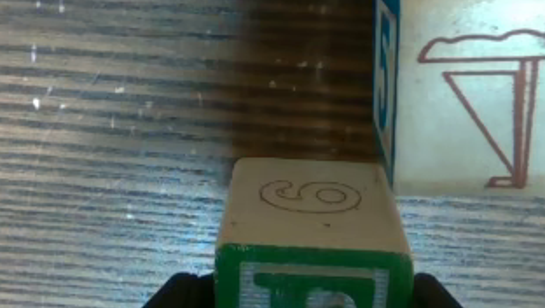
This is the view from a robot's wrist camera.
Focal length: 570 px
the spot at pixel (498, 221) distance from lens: 5 in
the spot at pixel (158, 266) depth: 5 in
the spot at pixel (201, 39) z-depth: 4 in
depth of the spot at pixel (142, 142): 4 in
